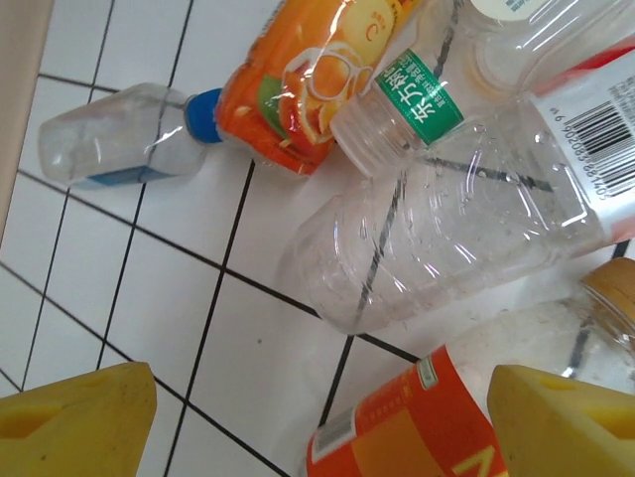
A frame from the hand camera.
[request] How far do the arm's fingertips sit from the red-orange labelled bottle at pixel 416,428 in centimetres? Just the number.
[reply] 6.9
